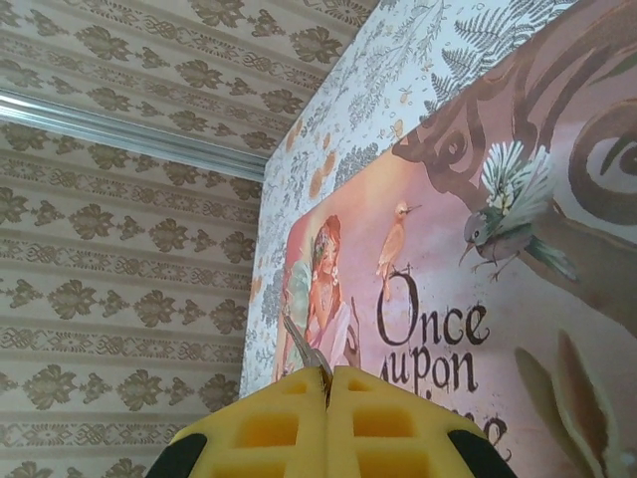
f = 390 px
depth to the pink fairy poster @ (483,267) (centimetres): 10.8
